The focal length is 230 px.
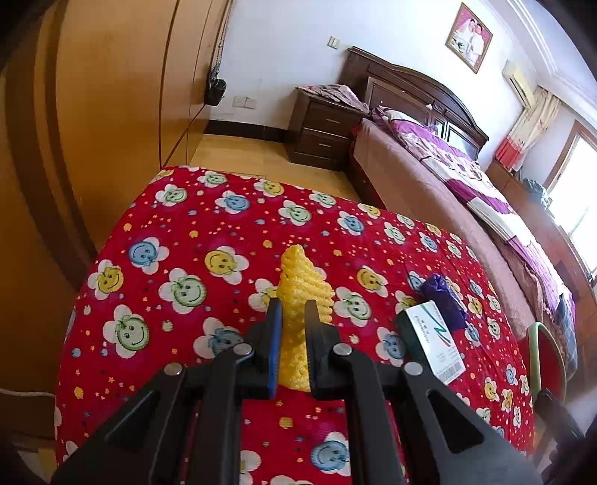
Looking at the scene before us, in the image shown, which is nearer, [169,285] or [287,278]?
[287,278]

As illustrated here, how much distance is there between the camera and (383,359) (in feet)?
0.558

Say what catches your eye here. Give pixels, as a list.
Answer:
- foam net [298, 290]

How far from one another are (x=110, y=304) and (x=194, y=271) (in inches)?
3.16

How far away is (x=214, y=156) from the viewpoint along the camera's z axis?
1.363 meters

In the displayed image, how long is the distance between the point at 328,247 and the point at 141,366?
0.207m

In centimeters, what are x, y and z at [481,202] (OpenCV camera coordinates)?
(91.1, -22.0, 83.8)

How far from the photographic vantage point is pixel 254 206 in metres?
0.255

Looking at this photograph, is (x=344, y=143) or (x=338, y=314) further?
(x=344, y=143)

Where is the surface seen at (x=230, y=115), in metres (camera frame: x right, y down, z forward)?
(-0.497, -0.999, 1.497)

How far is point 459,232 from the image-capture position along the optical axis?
0.748 meters

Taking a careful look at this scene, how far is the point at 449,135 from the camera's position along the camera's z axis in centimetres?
177.4

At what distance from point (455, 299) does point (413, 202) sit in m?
0.915

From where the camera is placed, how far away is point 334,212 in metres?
0.289

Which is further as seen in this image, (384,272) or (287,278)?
(384,272)

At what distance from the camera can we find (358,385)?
0.056 metres

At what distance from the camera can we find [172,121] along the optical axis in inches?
22.86

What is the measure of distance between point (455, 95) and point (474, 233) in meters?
1.825
